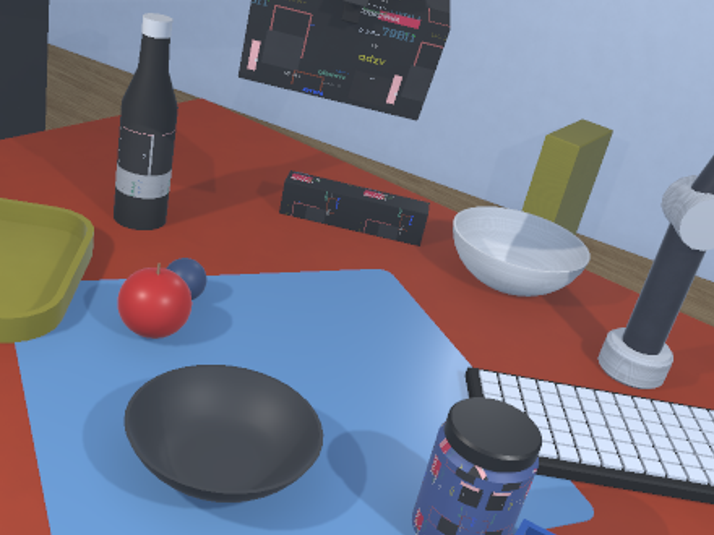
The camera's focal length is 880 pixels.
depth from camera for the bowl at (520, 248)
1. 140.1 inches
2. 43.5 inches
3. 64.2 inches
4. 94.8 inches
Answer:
2
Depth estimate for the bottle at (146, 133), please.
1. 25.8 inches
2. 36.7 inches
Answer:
2
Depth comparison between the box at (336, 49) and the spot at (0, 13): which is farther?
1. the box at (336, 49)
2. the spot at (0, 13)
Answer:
2
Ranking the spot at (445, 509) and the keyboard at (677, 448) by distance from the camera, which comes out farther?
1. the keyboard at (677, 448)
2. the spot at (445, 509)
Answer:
1
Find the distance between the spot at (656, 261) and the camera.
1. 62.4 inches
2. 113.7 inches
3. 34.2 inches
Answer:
3
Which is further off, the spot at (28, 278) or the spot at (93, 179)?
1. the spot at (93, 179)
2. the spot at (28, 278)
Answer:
1
